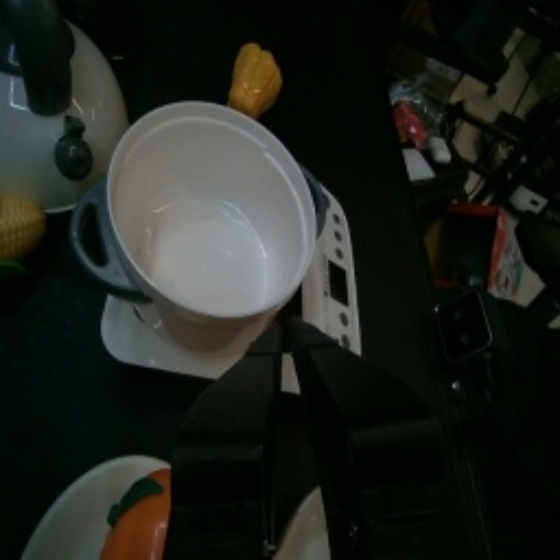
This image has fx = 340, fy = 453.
Depth estimate for the white scale at 331,252, please. In cm, please.
29.4 cm
What distance separates the white pot at 202,219 from the spot at 47,235 (cm)?
10.9 cm
How far into the scene is the spot at 302,488, counting from the camera (cm)?
23.2 cm
Is the white pot at 202,219 nearer to the camera than the spot at 383,213, or the other way round?
The white pot at 202,219
Quick check: how far is the white scale at 331,252 from the spot at 510,18 (cm)?
55.0 cm
please estimate depth for the spot at 47,235
In cm, please.
23.8 cm
Which is closer to the camera if you compare the spot at 403,191 and the spot at 302,195?
The spot at 302,195
